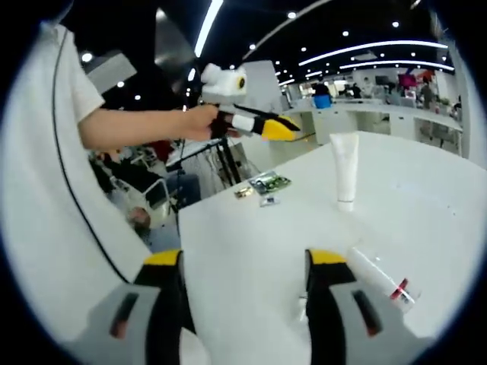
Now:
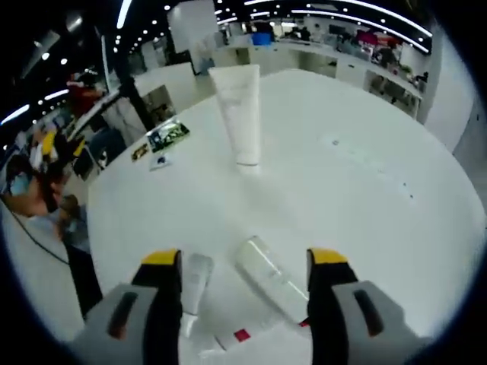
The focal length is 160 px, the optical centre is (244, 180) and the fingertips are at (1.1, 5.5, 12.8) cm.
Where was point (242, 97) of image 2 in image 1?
[349, 152]
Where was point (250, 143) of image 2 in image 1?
[351, 185]
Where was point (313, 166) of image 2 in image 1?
[389, 201]
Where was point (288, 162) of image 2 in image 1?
[371, 201]
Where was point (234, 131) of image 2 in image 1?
[342, 176]
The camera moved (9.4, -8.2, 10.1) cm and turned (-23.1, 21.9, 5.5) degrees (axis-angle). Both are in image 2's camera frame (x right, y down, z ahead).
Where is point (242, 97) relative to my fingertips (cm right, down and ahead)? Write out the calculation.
Match in image 1: (349, 152)
Lens distortion: too large to triangulate
Estimated depth: about 17.4 cm
Right of the camera: about -0.3 cm
Down from the camera: about -10.0 cm
From the fingertips = (right, down, depth) - fingertips = (-0.3, -10.0, 17.4) - (1.1, 5.5, 12.8) = (-1.4, -15.5, 4.6) cm
Is that point where the fingertips would close? no
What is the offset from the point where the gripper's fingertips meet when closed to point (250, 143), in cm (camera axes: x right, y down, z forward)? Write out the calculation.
Match in image 1: (351, 185)
Lens distortion: too large to triangulate
Estimated depth: about 22.7 cm
Right of the camera: about 0.9 cm
Down from the camera: about -5.4 cm
From the fingertips = (right, down, depth) - fingertips = (0.9, -5.4, 22.7) - (1.1, 5.5, 12.8) = (-0.2, -10.9, 9.9) cm
Is that point where the fingertips would close? no
